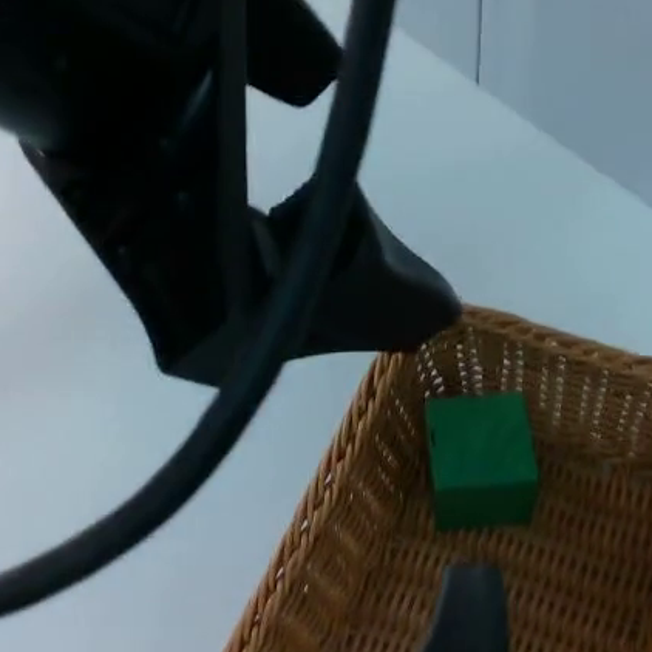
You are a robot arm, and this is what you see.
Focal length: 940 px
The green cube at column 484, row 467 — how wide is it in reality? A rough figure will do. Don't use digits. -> five centimetres
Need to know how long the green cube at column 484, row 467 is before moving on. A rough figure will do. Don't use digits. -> seven centimetres
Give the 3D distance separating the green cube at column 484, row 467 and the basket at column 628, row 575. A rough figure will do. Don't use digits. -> nine centimetres
